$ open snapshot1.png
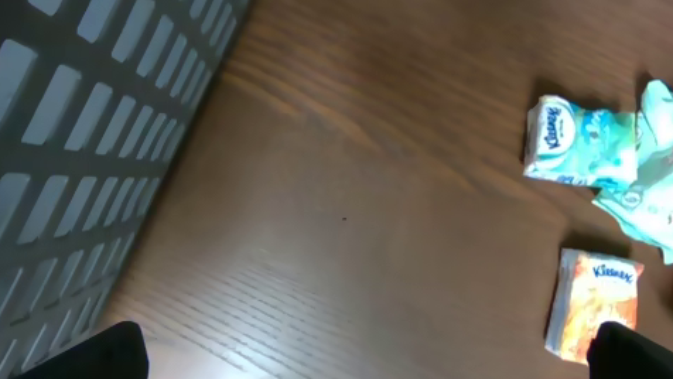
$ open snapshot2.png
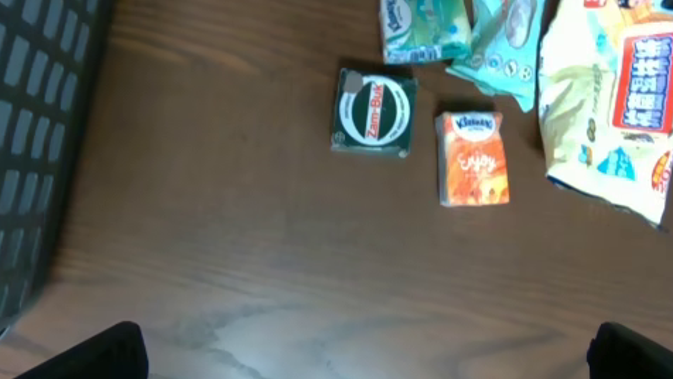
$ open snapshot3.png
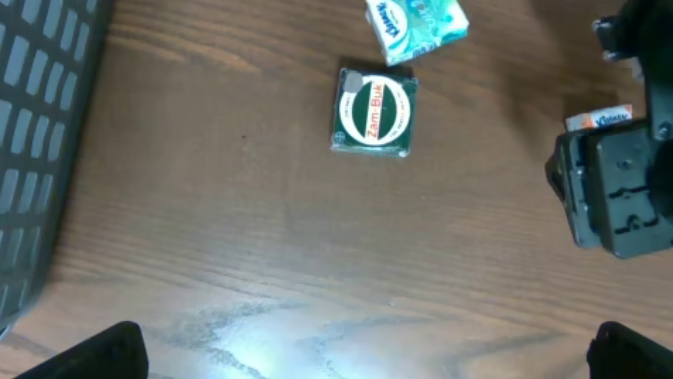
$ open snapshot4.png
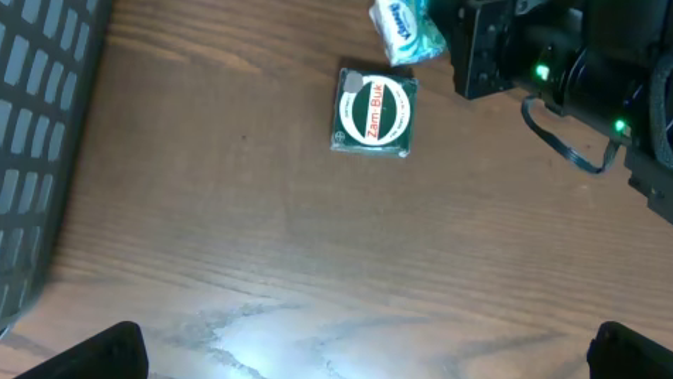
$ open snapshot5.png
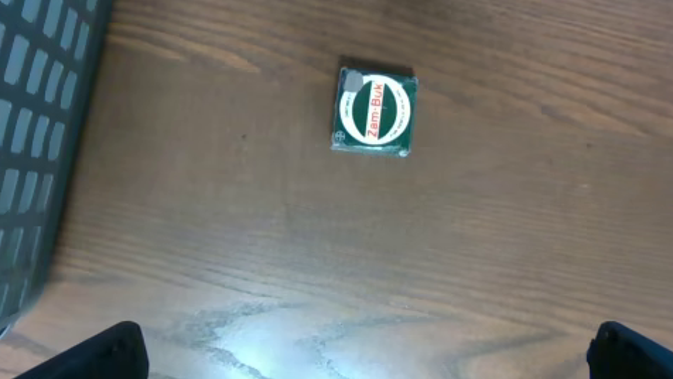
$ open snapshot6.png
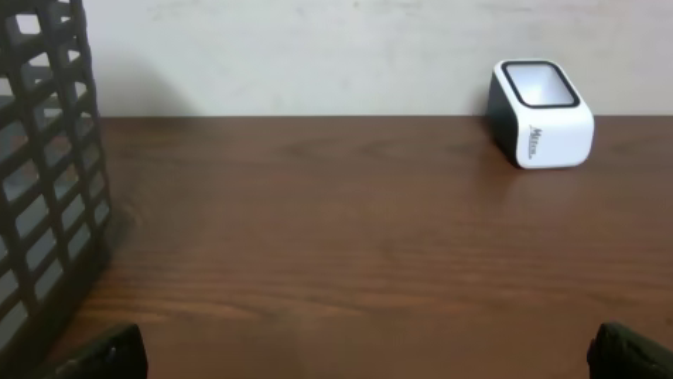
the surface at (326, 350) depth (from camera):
30.1 centimeters
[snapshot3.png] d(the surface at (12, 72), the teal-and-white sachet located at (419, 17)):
26.9 centimeters
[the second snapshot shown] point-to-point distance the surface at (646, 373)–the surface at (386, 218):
30.9 centimeters
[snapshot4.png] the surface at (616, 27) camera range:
20.1 centimeters
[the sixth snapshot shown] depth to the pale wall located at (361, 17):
55.7 centimeters
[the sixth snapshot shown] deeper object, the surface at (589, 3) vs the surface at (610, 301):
The surface at (589, 3)
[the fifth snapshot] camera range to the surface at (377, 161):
38.2 centimeters
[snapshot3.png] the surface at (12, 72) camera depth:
26.0 centimeters
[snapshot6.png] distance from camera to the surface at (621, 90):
60.7 centimeters
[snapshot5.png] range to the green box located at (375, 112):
36.1 centimeters
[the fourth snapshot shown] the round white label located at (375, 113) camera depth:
36.1 centimeters
